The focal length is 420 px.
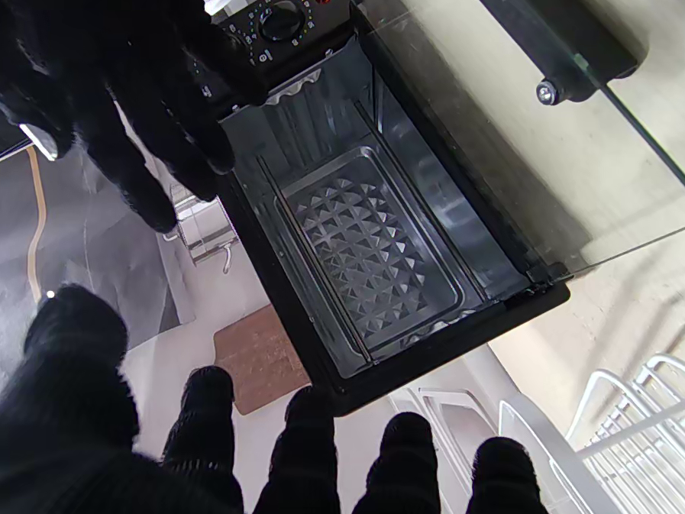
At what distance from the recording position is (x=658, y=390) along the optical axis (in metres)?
0.303

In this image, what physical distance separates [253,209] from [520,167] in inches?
8.02

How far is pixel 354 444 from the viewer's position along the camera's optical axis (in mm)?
601

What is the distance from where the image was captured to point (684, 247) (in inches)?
8.53

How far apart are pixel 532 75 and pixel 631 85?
0.070 m

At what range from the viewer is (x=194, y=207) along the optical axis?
0.765m

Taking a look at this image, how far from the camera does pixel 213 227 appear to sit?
0.742 m

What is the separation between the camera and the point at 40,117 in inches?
5.67

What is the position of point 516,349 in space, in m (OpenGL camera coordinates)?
(0.223, -0.119, -0.554)

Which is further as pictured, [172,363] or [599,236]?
[172,363]

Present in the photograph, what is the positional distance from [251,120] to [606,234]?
0.908 ft

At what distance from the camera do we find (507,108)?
0.987 ft

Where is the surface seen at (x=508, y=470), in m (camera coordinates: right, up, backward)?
(0.043, -0.055, -0.110)

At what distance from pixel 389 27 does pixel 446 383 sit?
0.457 m

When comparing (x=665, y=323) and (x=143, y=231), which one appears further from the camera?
(x=143, y=231)

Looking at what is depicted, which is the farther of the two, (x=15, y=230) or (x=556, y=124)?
(x=15, y=230)

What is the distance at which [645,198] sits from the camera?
22.3 cm

